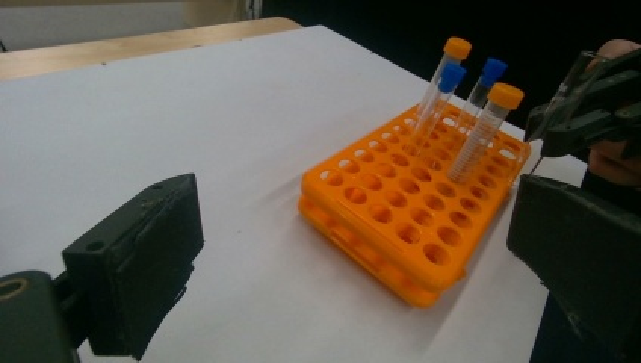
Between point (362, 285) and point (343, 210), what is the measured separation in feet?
0.195

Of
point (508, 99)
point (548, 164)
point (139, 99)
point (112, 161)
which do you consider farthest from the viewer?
point (548, 164)

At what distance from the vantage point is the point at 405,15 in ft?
3.682

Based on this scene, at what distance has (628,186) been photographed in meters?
0.277

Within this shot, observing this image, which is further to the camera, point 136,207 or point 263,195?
point 263,195

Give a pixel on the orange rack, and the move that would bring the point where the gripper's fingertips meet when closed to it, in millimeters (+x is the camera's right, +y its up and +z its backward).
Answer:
(393, 220), offset (41, -21, -114)

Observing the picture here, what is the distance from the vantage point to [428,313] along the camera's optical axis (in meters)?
0.235

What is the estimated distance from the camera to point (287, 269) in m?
0.236

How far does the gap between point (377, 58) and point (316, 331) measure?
0.487 meters

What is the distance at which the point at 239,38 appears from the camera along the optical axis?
55.2 cm

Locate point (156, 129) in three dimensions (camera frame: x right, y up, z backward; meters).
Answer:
(-0.157, 0.049, -0.315)

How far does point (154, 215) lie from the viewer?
0.072 m

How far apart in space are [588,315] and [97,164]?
0.315 meters

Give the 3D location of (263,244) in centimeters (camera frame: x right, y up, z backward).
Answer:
(-4.1, -4.8, -24.7)

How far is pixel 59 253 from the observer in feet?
0.684

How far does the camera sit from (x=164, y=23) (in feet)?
6.722

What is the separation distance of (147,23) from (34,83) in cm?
204.3

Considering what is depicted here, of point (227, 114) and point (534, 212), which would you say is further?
point (227, 114)
